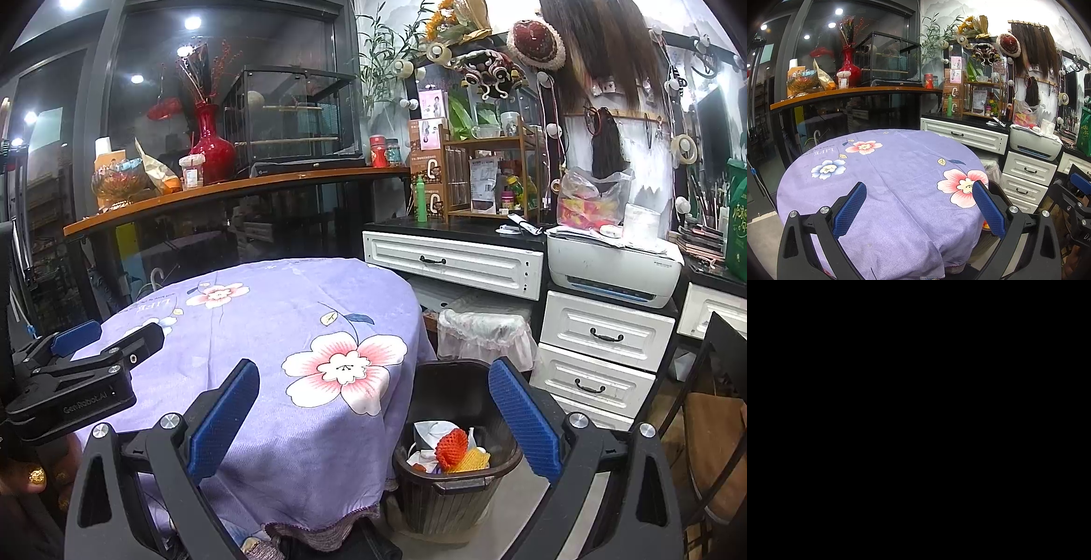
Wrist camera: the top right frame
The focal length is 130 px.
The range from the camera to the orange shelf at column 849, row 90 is 68 cm.
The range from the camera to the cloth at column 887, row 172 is 37 cm.
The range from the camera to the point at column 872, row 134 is 71 cm.
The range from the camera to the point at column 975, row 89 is 104 cm.
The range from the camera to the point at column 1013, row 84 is 84 cm.
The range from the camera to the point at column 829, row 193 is 26 cm.
